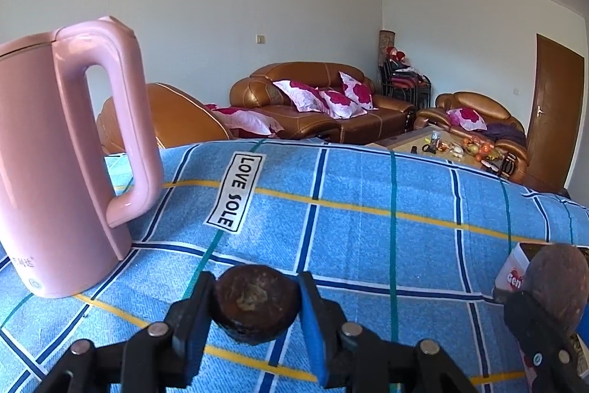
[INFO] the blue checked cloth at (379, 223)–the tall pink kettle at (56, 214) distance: 28.0 centimetres.
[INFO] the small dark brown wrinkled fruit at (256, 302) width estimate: 3.4 centimetres.
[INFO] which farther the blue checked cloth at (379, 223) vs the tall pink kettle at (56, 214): The blue checked cloth.
